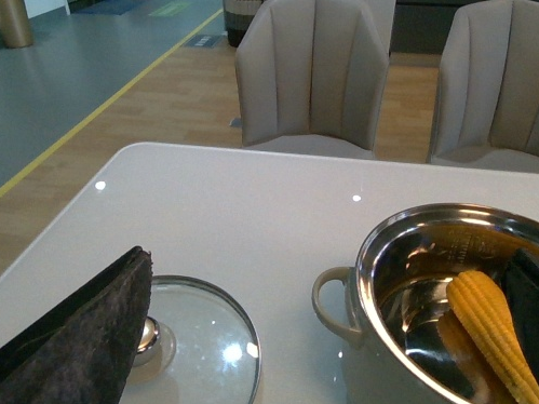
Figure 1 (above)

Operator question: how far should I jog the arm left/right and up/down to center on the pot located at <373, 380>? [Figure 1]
right: 2.4 in; down: 9.6 in
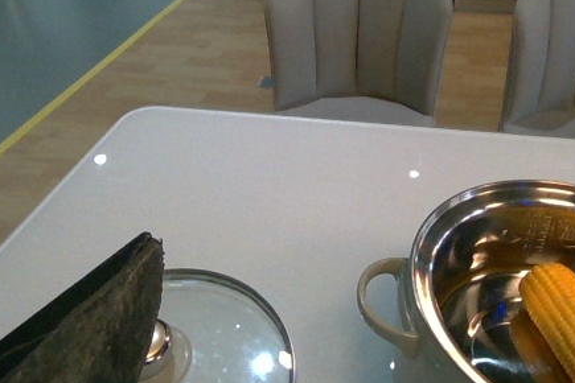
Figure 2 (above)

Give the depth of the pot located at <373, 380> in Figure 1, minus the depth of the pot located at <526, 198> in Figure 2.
-4.5 in
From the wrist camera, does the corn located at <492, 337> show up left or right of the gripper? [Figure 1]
right
